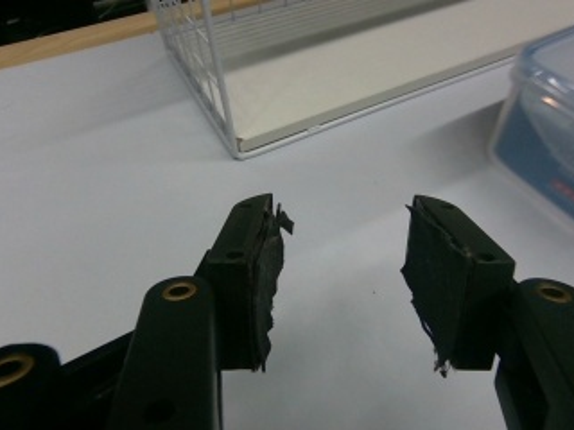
more remote of pixel (354, 283) and pixel (78, 156): pixel (78, 156)
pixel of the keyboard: not found
